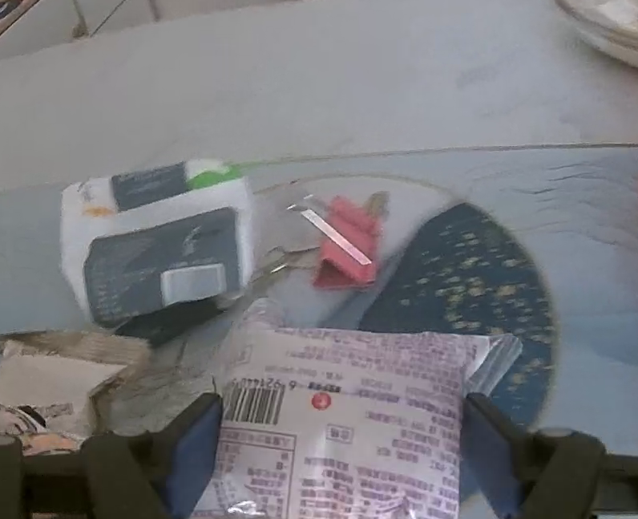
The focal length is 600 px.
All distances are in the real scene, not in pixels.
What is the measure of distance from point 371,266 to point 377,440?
0.204m

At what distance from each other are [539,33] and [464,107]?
14.8cm

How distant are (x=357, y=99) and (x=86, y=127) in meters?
0.255

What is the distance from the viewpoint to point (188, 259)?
0.311m

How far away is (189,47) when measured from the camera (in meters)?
0.598

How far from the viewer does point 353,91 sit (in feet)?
1.557

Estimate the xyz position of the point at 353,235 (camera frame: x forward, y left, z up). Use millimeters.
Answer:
(336, -20, 14)

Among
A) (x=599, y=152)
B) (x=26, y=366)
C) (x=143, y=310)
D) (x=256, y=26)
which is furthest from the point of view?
(x=256, y=26)

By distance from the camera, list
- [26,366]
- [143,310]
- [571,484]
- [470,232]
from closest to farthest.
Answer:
1. [571,484]
2. [26,366]
3. [143,310]
4. [470,232]

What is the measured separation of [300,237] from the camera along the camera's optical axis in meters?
0.367

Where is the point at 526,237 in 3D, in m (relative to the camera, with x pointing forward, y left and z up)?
(0.333, -0.121, 0.013)

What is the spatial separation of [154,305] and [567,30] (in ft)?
1.450

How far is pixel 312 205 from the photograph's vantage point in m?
0.384

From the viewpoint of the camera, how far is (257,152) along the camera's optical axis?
43.8 cm

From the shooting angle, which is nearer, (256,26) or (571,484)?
(571,484)

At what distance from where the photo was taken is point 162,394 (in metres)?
0.303

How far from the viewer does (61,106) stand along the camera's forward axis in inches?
22.47

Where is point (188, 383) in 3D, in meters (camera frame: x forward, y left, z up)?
(0.305, 0.069, -0.065)

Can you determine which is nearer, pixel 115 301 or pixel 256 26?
pixel 115 301

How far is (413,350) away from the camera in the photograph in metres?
0.144

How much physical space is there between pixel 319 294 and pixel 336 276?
15 millimetres

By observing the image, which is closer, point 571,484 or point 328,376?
point 571,484

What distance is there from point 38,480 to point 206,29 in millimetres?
621
